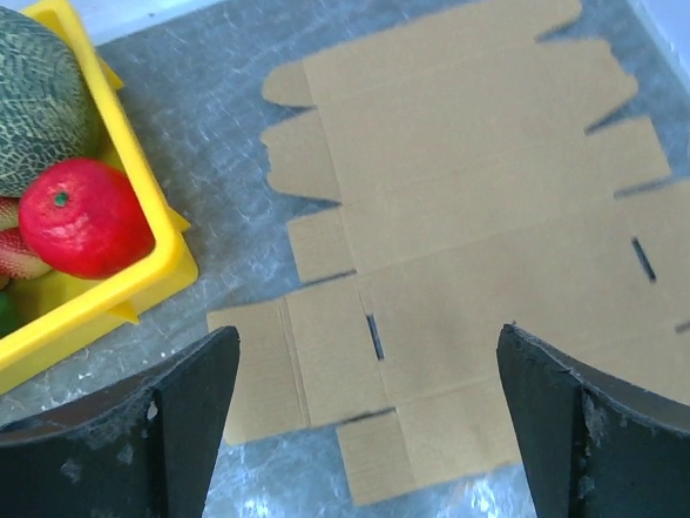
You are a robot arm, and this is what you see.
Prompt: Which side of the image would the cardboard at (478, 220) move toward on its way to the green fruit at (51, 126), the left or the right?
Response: left

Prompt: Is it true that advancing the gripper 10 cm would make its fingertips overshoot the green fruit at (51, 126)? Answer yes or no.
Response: no

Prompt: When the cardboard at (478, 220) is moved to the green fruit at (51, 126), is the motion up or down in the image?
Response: up

